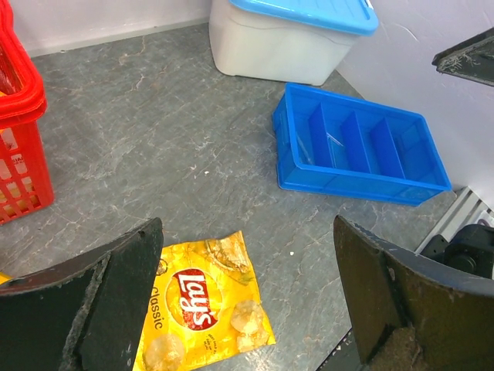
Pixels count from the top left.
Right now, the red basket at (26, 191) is 0.34m from the gripper tips.
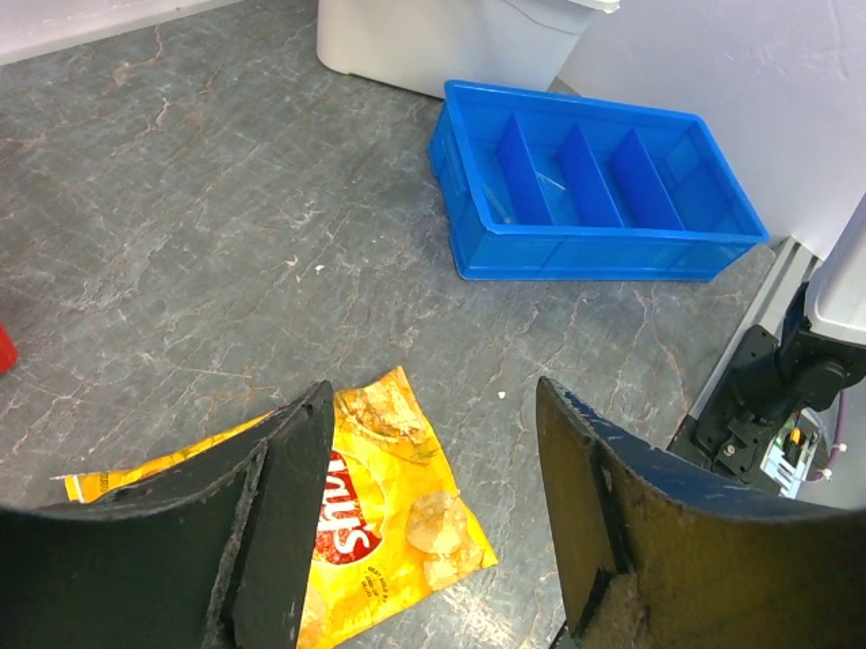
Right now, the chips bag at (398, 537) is 0.27m from the gripper tips.
